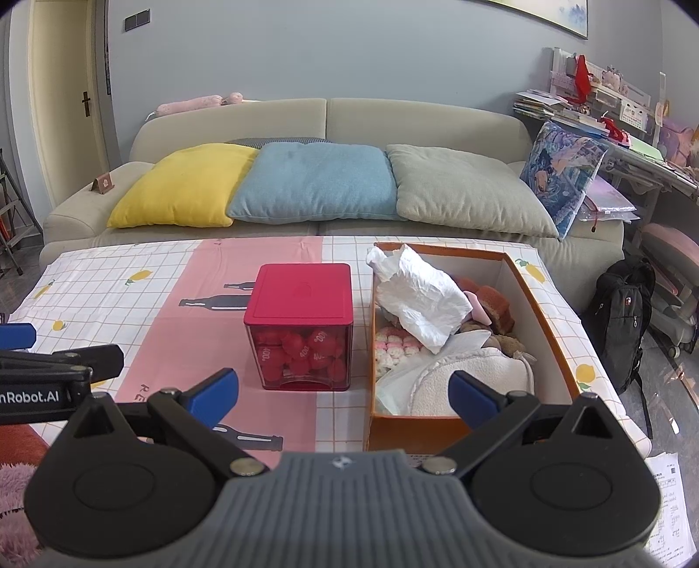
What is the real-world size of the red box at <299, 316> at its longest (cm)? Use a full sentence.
The actual length of the red box at <299, 316> is close to 16.6 cm.
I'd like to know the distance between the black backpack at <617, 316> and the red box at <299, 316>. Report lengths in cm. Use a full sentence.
The black backpack at <617, 316> and the red box at <299, 316> are 93.7 cm apart.
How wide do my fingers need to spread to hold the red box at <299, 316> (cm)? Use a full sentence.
Edge to edge, the red box at <299, 316> spans 11.7 cm.
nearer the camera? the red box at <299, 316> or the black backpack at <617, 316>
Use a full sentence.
Of the red box at <299, 316> and the black backpack at <617, 316>, the one in front from the camera's view is the red box.
